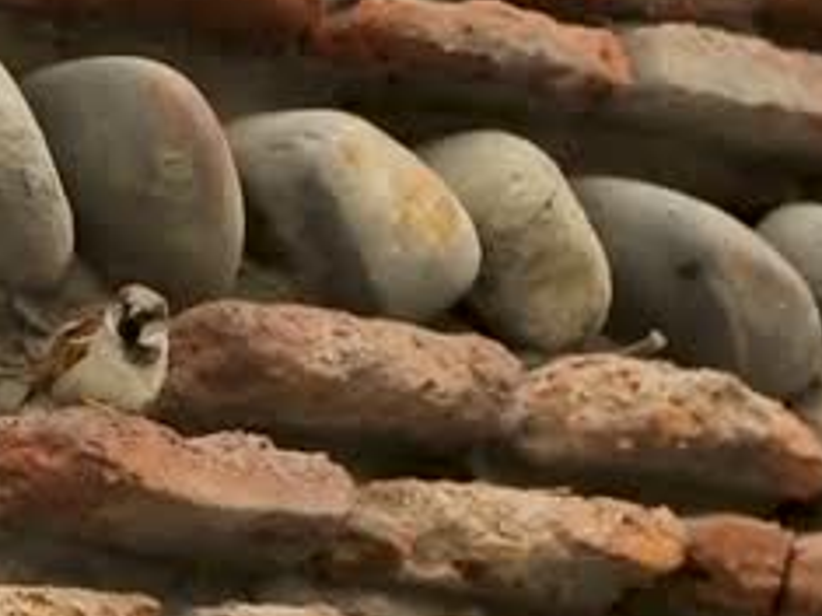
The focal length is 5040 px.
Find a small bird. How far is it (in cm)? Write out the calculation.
Pixel: (106, 355)
Edges: (22, 404), (169, 316)
Size in pixels = √((169 - 22)² + (404 - 316)²) = 171 px
Physical size ≈ 8.7 cm
Depth = focal length · physical size / size in pixels = 5040 · 8.7 / 171 = 256.4 cm
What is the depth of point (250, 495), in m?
2.566
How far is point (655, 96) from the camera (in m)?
2.865
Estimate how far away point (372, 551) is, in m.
2.635
